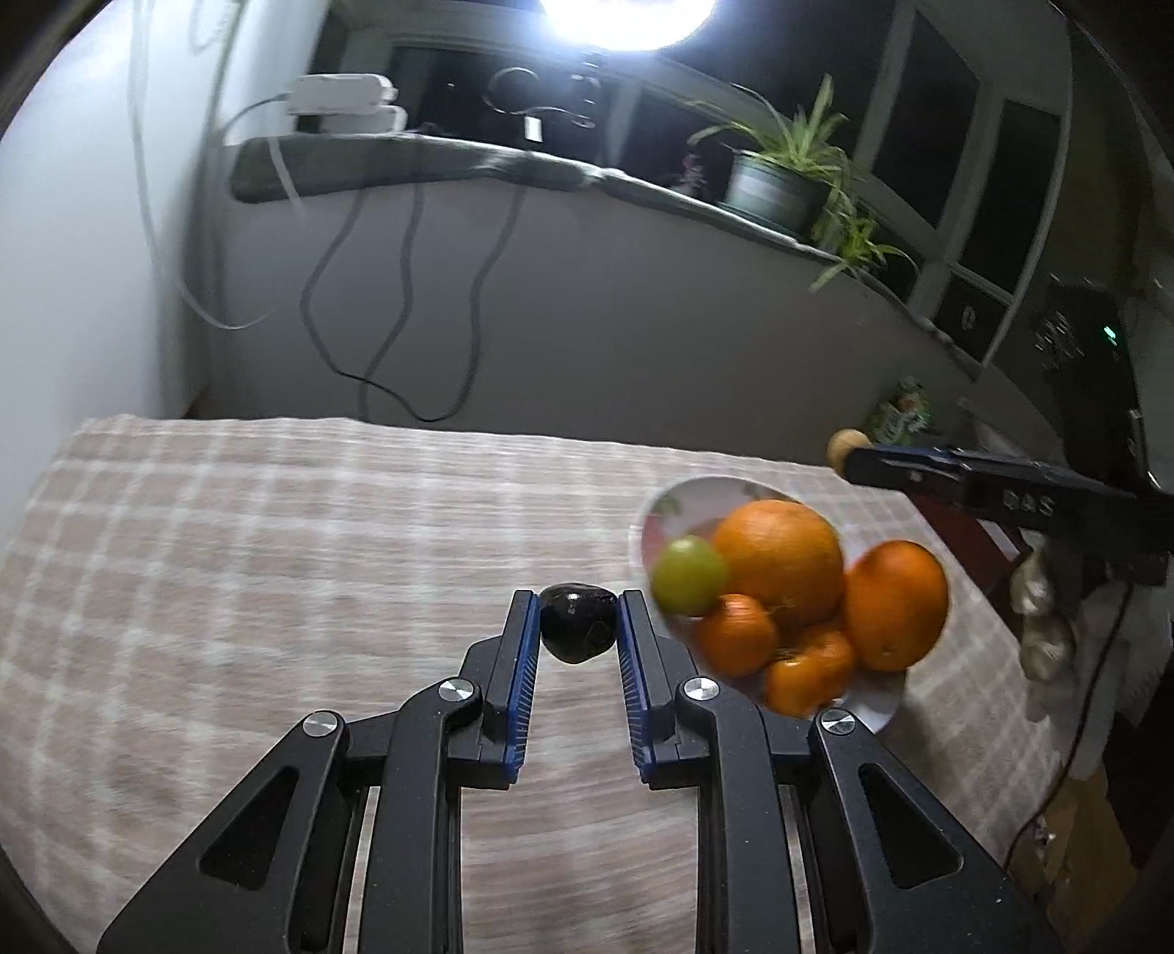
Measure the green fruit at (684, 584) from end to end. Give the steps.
True size ≈ 3.4 cm
Opposite edges: (668, 613), (708, 543)
Size in the image = √((708 - 668)² + (613 - 543)²) = 81 px
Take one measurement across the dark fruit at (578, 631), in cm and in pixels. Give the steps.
True size ≈ 2.3 cm
Opposite edges: (578, 583), (578, 663)
Size in the image = 663 - 583 = 80 px
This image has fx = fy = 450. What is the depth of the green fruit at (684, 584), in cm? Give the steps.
Distance = focal length × true size / size in the image = 450 × 3.4 / 81 = 18.9 cm
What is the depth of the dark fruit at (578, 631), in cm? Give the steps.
Distance = focal length × true size / size in the image = 450 × 2.3 / 80 = 12.9 cm
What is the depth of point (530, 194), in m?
0.42
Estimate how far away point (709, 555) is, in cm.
18.2
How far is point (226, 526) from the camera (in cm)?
18.3
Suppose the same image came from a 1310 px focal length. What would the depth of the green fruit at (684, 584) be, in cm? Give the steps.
Distance = focal length × true size / size in the image = 1310 × 3.4 / 81 = 55.0 cm
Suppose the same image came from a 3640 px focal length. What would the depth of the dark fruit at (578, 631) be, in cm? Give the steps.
Distance = focal length × true size / size in the image = 3640 × 2.3 / 80 = 104.7 cm
